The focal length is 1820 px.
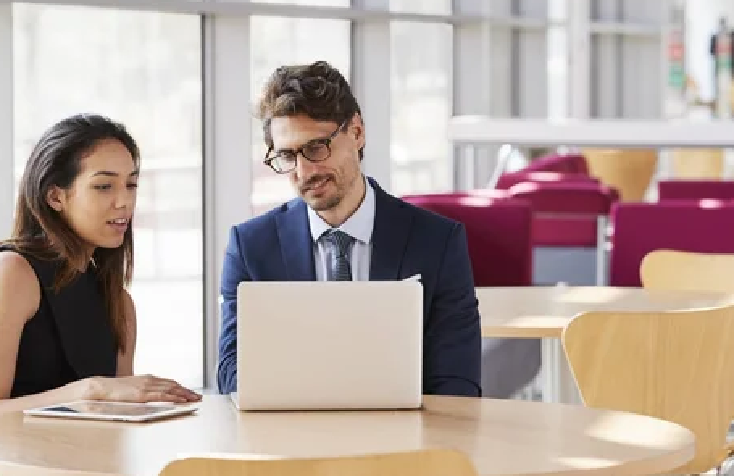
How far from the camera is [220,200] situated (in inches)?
283

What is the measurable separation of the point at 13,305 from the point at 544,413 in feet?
3.51

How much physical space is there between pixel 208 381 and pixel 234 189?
30.1 inches

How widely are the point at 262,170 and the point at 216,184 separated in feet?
1.88

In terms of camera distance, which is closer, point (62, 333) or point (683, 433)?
point (683, 433)

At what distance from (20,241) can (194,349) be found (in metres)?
3.55

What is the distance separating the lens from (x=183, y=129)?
23.2ft

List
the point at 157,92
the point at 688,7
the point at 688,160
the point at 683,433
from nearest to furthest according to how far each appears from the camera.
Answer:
the point at 683,433, the point at 157,92, the point at 688,160, the point at 688,7

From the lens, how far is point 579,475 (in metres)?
2.68

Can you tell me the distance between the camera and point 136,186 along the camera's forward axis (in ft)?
12.4

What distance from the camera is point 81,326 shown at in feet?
12.2

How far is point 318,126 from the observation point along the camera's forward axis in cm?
361

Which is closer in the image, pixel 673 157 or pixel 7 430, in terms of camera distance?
pixel 7 430

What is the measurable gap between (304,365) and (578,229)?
6.39 m

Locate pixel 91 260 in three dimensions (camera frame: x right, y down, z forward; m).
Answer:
(-0.58, 0.05, 3.81)

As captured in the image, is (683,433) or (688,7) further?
(688,7)

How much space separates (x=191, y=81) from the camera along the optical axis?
23.2 ft

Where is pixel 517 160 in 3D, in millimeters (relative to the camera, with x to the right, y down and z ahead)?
(1021, -527, 12412)

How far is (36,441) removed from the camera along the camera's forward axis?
2.95 m

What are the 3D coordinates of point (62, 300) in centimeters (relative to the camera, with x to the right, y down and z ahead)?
(-62, 13, 367)

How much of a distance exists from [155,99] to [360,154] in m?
3.18

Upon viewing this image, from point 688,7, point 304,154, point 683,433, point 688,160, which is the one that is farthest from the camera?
point 688,7

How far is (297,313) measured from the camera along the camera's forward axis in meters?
3.05
